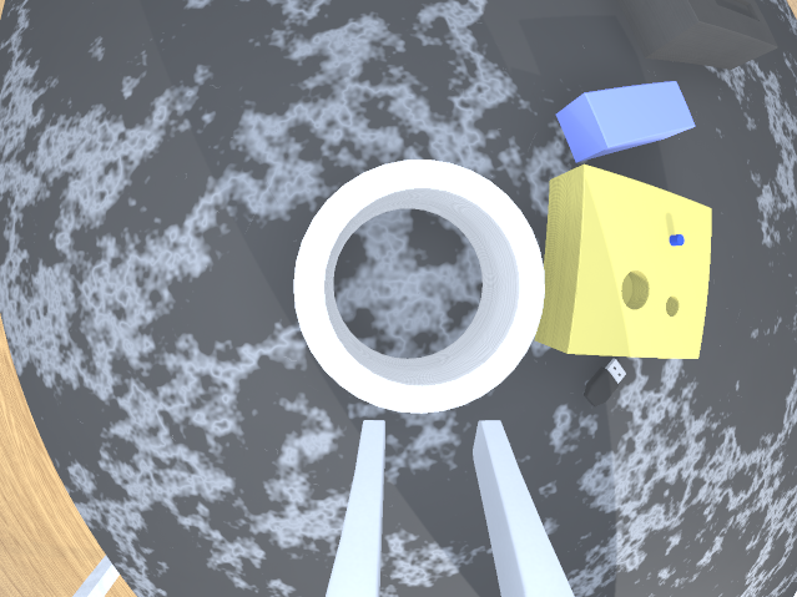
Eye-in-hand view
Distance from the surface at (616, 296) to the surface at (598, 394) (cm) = 6.7 centimeters
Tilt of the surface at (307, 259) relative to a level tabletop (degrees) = 0°
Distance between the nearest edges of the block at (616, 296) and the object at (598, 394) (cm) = 0.7 centimeters
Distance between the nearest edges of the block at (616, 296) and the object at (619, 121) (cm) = 1.4 centimeters
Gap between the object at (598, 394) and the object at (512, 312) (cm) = 7.1 centimeters
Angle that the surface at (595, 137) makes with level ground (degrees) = 90°
